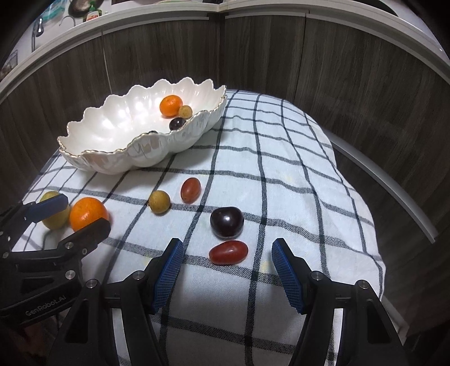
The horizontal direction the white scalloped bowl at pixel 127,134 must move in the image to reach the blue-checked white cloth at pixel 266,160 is right.
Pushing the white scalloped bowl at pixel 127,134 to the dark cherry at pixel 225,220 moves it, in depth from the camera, closer
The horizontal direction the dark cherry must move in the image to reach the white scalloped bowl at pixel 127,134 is left.
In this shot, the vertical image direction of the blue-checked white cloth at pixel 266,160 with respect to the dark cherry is up.
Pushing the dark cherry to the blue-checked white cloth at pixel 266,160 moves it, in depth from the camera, farther
